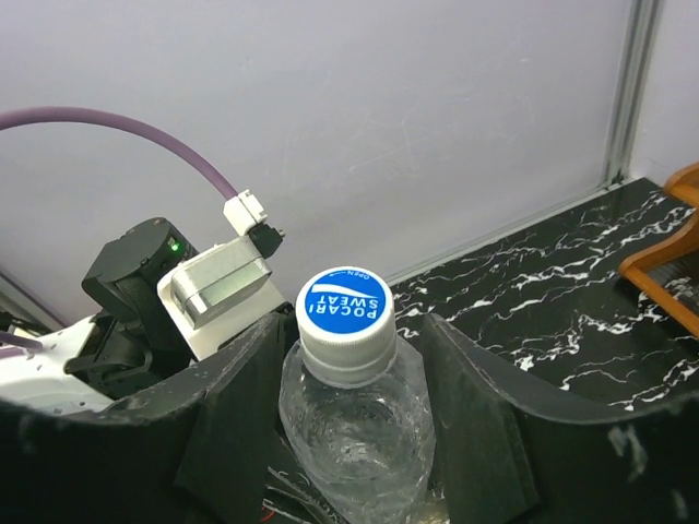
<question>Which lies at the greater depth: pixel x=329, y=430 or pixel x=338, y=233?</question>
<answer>pixel x=338, y=233</answer>
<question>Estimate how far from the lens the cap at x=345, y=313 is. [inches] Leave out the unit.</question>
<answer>4.8</answer>
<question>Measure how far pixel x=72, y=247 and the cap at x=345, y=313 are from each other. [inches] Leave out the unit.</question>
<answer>25.3</answer>
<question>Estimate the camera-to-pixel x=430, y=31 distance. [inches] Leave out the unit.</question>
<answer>22.6</answer>
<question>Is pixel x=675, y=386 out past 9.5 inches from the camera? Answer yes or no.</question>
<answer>yes</answer>
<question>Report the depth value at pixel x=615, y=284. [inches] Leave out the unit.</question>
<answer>25.5</answer>
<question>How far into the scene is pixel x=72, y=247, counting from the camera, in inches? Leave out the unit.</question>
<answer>24.3</answer>
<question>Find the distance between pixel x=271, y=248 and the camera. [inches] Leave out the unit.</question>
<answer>8.9</answer>
